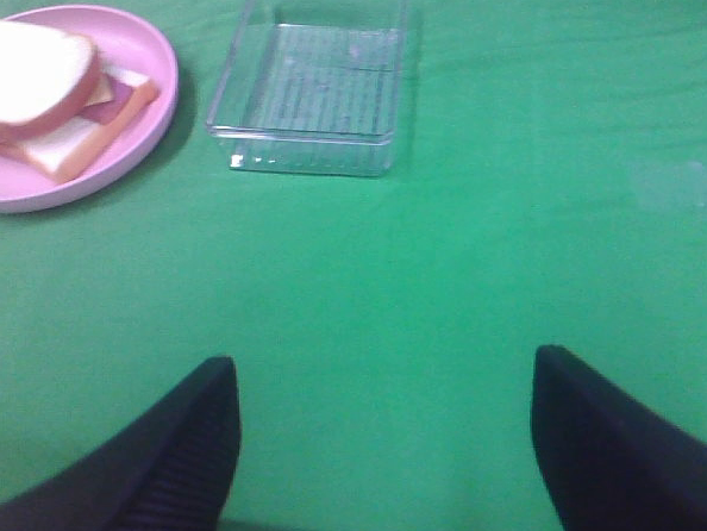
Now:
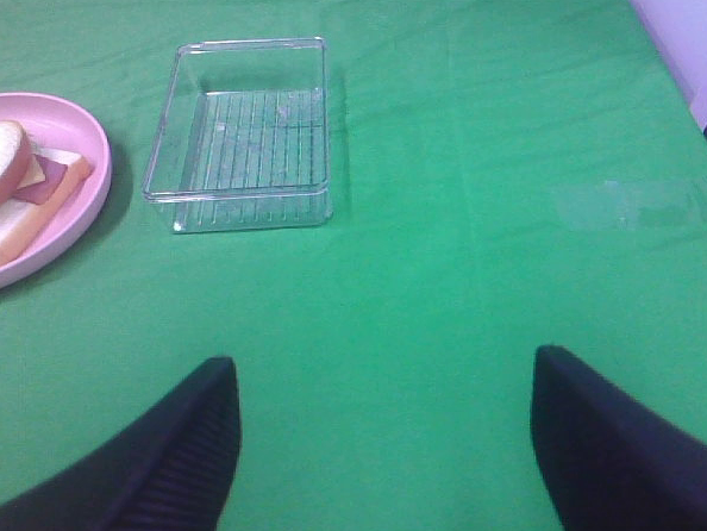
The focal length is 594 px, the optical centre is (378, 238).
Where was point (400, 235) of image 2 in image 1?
[458, 197]
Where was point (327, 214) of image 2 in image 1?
[387, 167]
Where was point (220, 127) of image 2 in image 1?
[289, 62]
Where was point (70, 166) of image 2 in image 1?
[137, 88]
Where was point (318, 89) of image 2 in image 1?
[393, 31]
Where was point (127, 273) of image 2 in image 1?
[183, 203]
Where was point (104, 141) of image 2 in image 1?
[172, 65]
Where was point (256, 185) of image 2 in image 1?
[317, 128]
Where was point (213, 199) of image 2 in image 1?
[273, 139]
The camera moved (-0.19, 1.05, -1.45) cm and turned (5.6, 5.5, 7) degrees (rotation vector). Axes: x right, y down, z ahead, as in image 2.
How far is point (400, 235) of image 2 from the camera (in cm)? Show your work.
In image 1: (458, 197)
Lens distortion: small
With the camera's turn undone = (458, 197) rotated by (-5.6, -5.5, -7) degrees = (398, 249)
Disparity in y = 249 − 235 = 14 px
Pixels from centre = 249 − 238 = 11 px
Depth = (focal length × move down − pixels from centre × move ahead) / disparity = (594 × 1.05 − 11 × (-1.45)) / 14 = (623.7 − (-15.95)) / 14 = 639.65 / 14 = 45.7 cm
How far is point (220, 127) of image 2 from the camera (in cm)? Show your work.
In image 1: (289, 62)
Lens distortion: small
With the camera's turn undone = (289, 62) rotated by (-5.6, -5.5, -7) degrees = (215, 136)
Disparity in y = 136 − 127 = 9 px, too small to triangulate
Estimated depth ≈ 53.1 cm
